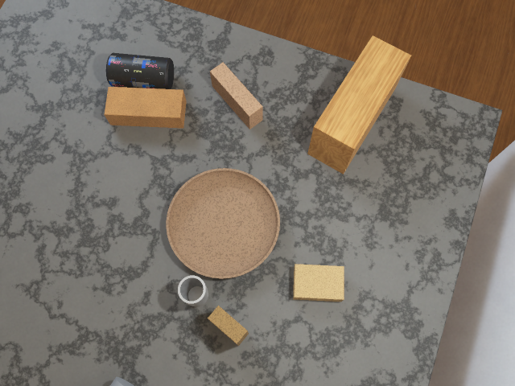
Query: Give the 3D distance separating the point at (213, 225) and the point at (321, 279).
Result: 22 centimetres
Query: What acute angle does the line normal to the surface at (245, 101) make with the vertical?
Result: 0 deg
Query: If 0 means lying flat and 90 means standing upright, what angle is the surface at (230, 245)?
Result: 0 deg
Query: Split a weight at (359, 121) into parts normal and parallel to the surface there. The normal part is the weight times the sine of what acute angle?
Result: 90 deg
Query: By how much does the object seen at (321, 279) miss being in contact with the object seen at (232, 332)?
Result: 10 centimetres
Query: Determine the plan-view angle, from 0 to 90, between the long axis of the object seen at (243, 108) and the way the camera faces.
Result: 38 deg
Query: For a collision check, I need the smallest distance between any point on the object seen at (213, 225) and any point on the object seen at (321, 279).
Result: 5 centimetres
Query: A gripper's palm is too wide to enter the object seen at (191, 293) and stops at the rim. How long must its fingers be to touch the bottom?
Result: 8 centimetres
